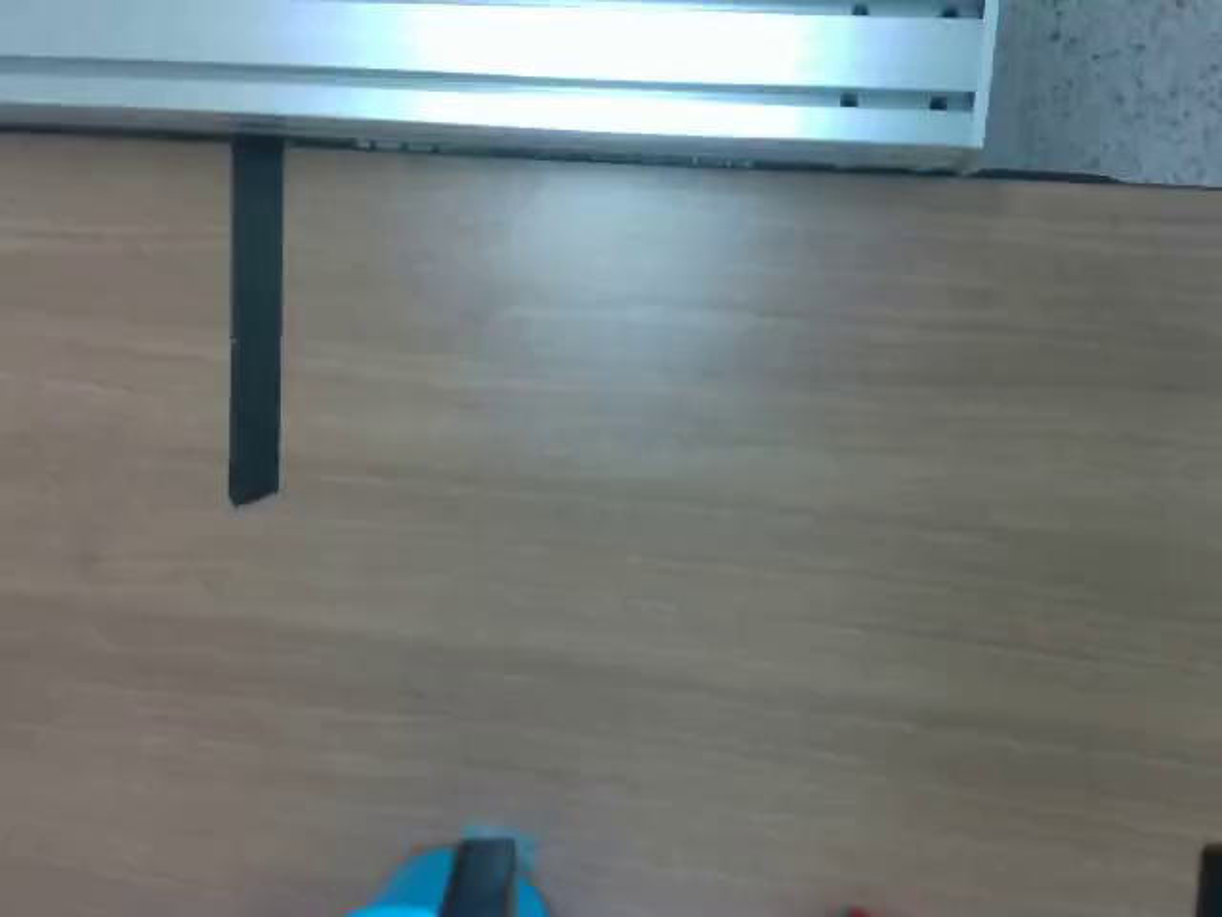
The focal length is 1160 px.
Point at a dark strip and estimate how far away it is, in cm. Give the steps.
Location: (256, 243)
Endpoints: (232, 321), (282, 322)
Apparent size = √((282 − 232)² + (322 − 321)²) = 50 px
Physical size ≈ 2.2 cm
Depth = focal length × physical size ÷ apparent size = 1160 × 2.2 ÷ 50 = 51.0 cm
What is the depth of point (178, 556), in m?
0.533
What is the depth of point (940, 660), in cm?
47.9
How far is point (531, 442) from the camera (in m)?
0.498
